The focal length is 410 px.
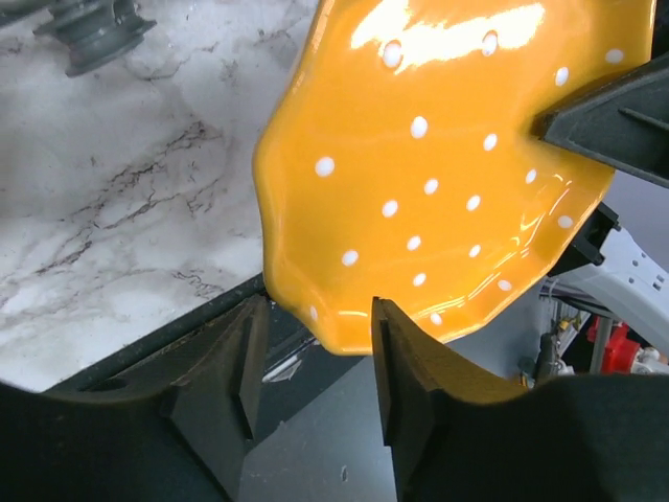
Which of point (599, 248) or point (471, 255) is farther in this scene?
point (599, 248)

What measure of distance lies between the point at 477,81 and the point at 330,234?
8.7 centimetres

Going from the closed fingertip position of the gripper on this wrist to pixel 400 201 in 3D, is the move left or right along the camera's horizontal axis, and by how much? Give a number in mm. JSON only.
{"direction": "right", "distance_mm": 34}

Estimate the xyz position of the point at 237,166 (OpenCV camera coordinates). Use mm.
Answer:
(-69, -62, 282)

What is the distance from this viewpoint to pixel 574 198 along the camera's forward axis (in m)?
0.23

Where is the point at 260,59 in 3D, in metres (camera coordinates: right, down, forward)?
(-0.052, -0.132, 0.274)

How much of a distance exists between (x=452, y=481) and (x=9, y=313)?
0.790ft

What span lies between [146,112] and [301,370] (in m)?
0.25

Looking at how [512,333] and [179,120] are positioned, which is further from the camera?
[512,333]

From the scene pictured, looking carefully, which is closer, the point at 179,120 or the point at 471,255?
the point at 471,255

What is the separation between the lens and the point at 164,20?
0.23 m

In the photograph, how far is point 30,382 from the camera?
0.748 feet

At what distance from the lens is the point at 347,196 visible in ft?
0.53

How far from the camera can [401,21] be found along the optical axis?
137 millimetres

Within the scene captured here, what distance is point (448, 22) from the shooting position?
14.6 cm

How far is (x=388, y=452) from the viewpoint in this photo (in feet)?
1.71

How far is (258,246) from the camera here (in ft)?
1.02

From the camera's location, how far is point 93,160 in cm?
22.1

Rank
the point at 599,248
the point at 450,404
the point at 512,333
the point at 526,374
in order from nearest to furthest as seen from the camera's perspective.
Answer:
the point at 450,404 < the point at 599,248 < the point at 512,333 < the point at 526,374

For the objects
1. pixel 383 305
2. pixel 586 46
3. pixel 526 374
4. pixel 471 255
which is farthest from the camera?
pixel 526 374

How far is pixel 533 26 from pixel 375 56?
0.08 meters

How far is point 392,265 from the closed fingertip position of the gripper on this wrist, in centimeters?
6.0

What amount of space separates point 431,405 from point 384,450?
0.49 metres

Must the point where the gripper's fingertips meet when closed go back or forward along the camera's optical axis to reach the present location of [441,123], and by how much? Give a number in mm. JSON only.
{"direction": "forward", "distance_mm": 20}

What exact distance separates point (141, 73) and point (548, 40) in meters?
0.21

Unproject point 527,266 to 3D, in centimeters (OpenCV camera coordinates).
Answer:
(10.9, 0.6, 23.5)

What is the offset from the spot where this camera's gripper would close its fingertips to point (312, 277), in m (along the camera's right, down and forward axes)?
(-0.004, -0.010, 0.022)
